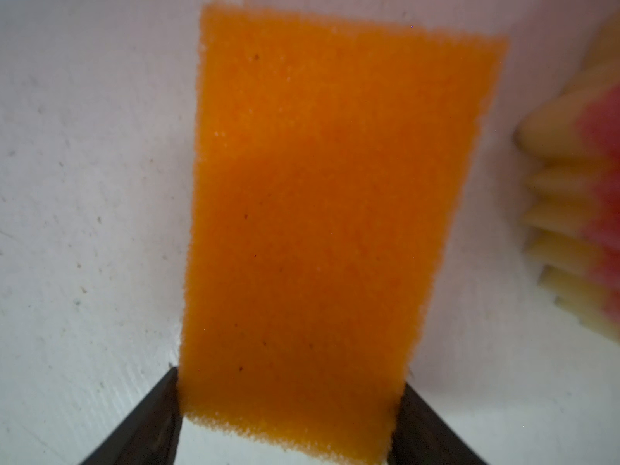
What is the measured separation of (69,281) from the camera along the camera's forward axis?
3.72 inches

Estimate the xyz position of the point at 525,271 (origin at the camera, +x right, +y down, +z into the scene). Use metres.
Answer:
(0.071, 0.012, 0.097)

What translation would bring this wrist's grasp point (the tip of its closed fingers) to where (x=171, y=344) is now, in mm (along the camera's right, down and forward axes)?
(-46, -7, 6)

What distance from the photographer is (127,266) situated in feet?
0.309

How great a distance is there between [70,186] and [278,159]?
83 millimetres

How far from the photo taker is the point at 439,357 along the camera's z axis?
0.341ft

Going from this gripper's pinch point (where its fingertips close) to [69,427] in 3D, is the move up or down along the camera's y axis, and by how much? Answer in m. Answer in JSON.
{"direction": "down", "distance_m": 0.034}

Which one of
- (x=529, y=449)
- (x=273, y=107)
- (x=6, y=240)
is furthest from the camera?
(x=529, y=449)

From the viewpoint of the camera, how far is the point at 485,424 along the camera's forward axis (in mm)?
109

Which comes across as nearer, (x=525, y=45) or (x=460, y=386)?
(x=525, y=45)

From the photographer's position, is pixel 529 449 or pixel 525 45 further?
pixel 529 449

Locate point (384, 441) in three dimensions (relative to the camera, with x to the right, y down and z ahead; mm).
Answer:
(22, 59, 82)

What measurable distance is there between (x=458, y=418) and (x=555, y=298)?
0.176 ft

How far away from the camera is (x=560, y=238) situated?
0.274 feet

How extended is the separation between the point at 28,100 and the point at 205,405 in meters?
0.118

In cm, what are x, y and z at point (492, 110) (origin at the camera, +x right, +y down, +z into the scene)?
(5.4, -3.4, 8.6)

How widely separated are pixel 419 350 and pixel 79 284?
0.445 feet

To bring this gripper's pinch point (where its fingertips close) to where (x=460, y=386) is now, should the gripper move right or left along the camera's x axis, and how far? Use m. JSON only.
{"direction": "right", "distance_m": 0.067}

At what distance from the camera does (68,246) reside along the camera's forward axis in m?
0.092

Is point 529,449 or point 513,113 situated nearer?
point 513,113

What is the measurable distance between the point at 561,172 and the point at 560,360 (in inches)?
2.62

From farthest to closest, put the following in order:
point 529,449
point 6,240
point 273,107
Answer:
point 529,449 > point 6,240 > point 273,107

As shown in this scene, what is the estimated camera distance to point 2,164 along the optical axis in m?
0.085

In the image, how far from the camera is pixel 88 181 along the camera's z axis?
87mm

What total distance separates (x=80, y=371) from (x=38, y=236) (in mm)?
57

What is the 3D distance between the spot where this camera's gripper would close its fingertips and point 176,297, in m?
0.049

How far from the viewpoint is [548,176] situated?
0.082 meters
